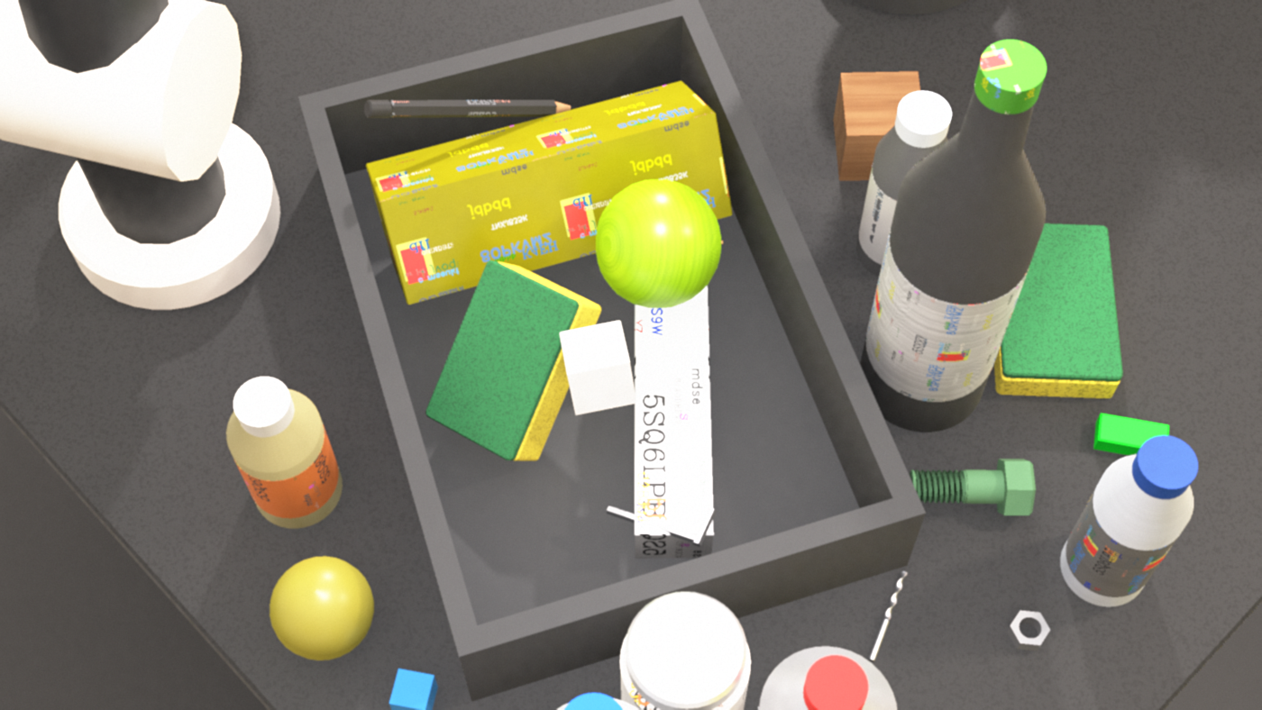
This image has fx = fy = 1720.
<question>Tell me the distance between the camera and the pencil at pixel (x=462, y=108). I need it in centimeters. No need to be exact. Number only.</question>
<answer>104</answer>
<question>Estimate the true distance between the bottle at pixel (x=958, y=253) and the box at pixel (x=538, y=186). I need it in centimeters. No need to be exact. Number only.</question>
<answer>27</answer>
<question>Please compare the bottle at pixel (x=958, y=253) and the box at pixel (x=538, y=186) and say which is nearer to the camera.</question>
<answer>bottle</answer>
<question>What depth would a depth sensor at the camera report for the ball at pixel (x=322, y=608) in centimeters? No need to be exact. Number only.</question>
<answer>92</answer>
<question>Judge whether the spot at pixel (x=408, y=259) lies more than 200 centimeters away from the camera.</question>
<answer>No</answer>
